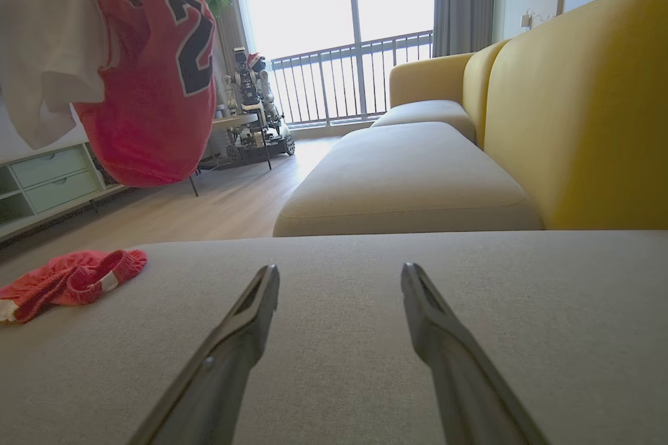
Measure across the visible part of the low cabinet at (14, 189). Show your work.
Actual size ≈ 39.1 cm
Opposite edges: (2, 161), (31, 227)
Size in pixels = √((31 − 2)² + (227 − 161)²) = 72 px
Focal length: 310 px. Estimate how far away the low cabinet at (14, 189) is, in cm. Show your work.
Distance = focal length × actual size / size in pixels = 310 × 39.1 / 72 = 168.3 cm
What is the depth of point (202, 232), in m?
1.546
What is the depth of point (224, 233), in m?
1.480
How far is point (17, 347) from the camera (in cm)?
31.8
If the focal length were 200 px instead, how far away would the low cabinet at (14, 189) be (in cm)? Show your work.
Distance = focal length × actual size / size in pixels = 200 × 39.1 / 72 = 108.6 cm
